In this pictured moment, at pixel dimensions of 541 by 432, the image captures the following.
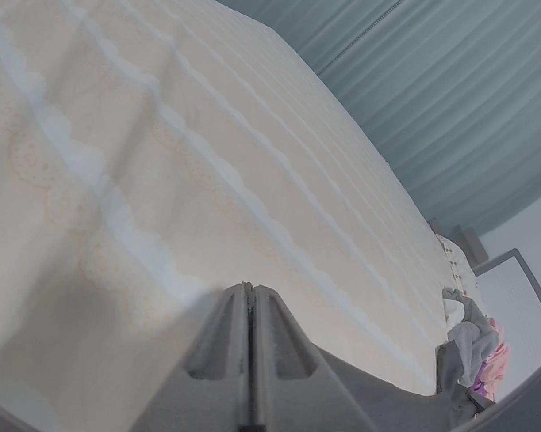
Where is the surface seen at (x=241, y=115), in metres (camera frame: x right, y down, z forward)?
(-0.028, -0.098, 0.209)

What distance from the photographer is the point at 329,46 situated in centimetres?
107.7

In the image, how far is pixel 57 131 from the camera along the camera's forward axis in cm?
7.6

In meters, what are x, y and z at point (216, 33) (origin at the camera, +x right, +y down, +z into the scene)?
(-0.085, -0.298, 0.296)

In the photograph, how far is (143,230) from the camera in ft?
0.315

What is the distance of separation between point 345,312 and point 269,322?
5.25 inches

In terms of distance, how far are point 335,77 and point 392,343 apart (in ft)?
4.455

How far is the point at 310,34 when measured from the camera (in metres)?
1.064

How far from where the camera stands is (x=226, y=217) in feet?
0.454

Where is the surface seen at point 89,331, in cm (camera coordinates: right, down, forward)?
(-6.2, 4.4, 6.4)

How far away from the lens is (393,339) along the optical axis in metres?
0.229

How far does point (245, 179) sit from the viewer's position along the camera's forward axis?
0.168 m

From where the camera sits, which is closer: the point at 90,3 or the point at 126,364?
the point at 126,364

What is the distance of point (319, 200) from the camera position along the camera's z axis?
0.804ft

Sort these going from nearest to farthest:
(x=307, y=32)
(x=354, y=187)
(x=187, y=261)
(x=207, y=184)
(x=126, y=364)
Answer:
(x=126, y=364) < (x=187, y=261) < (x=207, y=184) < (x=354, y=187) < (x=307, y=32)

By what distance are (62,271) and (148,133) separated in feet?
0.292

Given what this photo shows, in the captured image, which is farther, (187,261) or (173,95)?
(173,95)

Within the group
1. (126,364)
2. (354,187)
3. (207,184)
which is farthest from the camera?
(354,187)

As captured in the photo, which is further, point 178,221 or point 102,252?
point 178,221

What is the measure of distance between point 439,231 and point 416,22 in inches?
50.93

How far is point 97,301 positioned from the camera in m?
0.071

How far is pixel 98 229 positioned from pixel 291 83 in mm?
487

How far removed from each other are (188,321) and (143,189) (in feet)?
0.217
